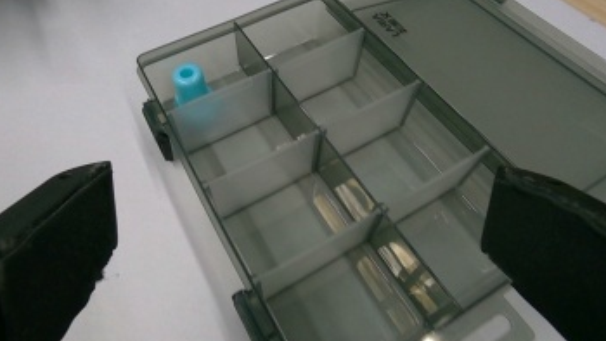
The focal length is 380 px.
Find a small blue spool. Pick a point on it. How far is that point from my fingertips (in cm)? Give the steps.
Where the fingertips would meet: pixel (290, 167), depth ≈ 11.2 cm
Small blue spool: pixel (189, 78), depth ≈ 21.3 cm
Forward = object depth - fingertip depth = 21.3 - 11.2 = 10.1 cm
Right of the fingertips ≈ -4.9 cm
Down from the fingertips ≈ -4.4 cm
Total distance = √(forward² + right² + down²) = √(10.1² + (-4.9)² + (-4.4)²) = 12.1 cm
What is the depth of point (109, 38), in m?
0.294
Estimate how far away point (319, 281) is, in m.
0.186
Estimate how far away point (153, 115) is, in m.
0.204
